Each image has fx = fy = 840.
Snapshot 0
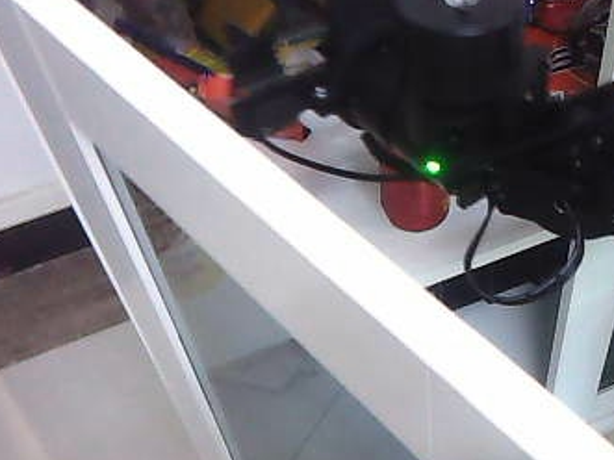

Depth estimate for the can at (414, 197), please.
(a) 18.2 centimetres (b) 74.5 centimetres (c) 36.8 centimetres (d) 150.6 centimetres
b
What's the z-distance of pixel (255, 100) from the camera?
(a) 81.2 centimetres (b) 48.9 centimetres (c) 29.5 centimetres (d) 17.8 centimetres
b
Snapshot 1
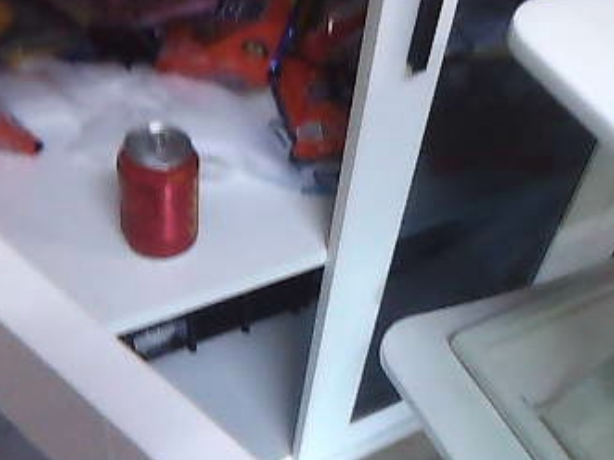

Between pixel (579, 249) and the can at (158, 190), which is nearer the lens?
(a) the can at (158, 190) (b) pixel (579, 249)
a
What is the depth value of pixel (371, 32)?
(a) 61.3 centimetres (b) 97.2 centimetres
a
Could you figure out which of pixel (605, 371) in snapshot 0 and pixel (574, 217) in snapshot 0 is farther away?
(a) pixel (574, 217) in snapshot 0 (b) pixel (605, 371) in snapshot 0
b
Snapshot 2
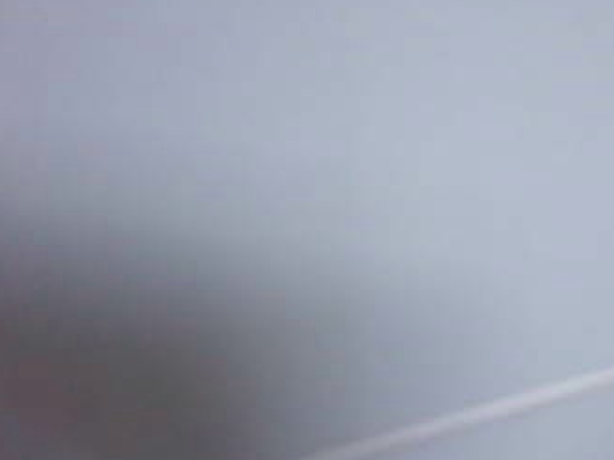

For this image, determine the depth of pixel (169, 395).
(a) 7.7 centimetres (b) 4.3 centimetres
a
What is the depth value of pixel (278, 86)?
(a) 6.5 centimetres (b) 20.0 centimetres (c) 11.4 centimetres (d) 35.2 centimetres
a
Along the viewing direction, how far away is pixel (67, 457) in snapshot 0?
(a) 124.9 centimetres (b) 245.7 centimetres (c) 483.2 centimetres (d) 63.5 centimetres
a
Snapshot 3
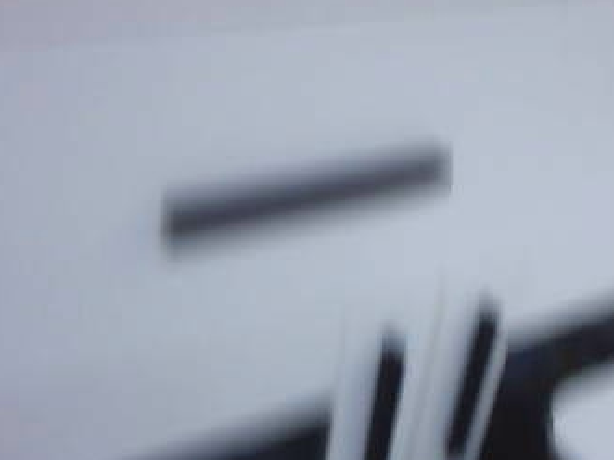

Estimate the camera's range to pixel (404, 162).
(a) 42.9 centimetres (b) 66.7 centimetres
a
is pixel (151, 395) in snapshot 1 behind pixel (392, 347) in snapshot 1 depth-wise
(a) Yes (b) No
b
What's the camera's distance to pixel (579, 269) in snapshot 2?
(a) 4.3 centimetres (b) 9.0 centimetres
b
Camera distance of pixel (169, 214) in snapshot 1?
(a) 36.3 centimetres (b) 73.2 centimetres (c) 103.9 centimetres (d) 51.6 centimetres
b
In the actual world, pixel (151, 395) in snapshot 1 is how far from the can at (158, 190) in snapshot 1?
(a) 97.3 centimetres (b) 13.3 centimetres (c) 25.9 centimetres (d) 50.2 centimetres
d
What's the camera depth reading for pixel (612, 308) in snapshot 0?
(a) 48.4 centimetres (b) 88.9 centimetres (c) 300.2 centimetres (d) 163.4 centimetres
b
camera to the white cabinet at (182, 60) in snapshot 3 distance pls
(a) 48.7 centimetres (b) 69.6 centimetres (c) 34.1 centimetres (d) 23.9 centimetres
c
